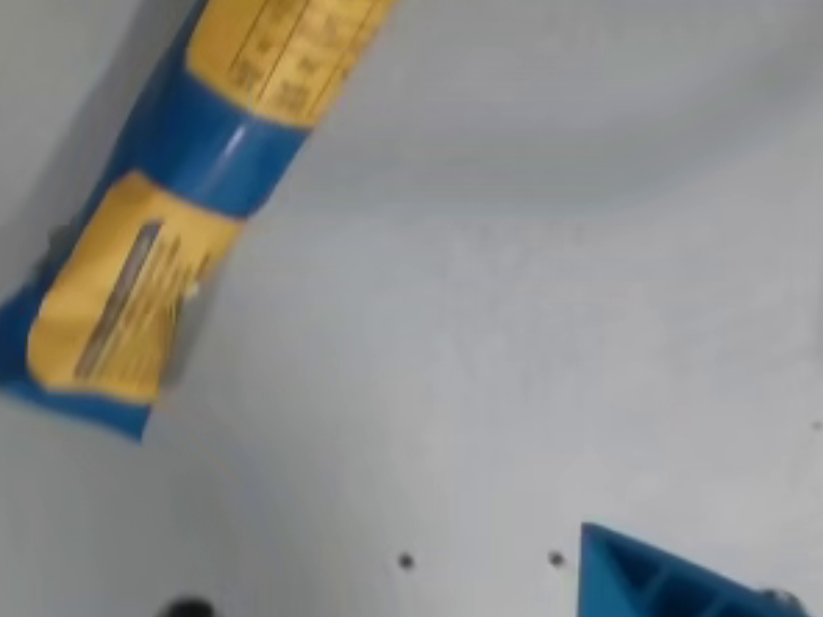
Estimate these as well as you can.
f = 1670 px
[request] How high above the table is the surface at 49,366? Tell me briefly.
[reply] Its height is 3 centimeters.
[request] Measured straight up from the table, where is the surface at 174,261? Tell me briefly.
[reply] Its height is 3 centimeters.
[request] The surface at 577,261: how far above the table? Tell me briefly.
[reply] Its height is 0 centimeters.
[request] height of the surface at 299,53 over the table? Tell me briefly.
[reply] It's 4 centimeters up.
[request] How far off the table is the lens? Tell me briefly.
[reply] The camera is at 36 centimeters.
